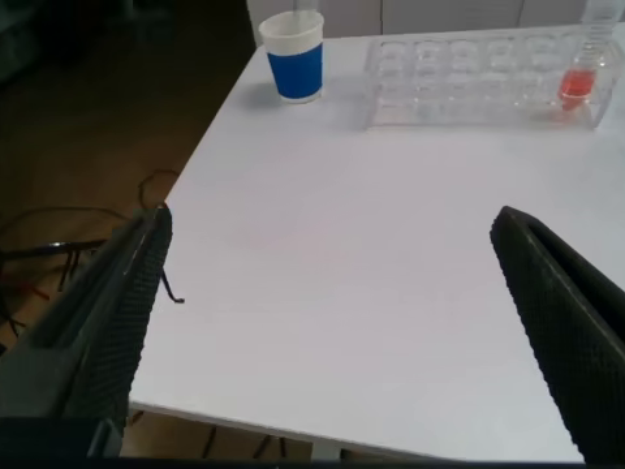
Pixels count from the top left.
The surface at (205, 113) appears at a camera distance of 206.3 cm.
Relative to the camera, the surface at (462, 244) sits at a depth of 36.3 cm.
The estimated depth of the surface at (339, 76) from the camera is 57.7 cm.
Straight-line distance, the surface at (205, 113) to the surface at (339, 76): 163.8 cm.
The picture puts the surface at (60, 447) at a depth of 5.7 cm.
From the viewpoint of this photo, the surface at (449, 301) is 33.0 cm away.
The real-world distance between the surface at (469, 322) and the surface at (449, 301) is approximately 2.1 cm.
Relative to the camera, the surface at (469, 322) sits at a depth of 31.7 cm.
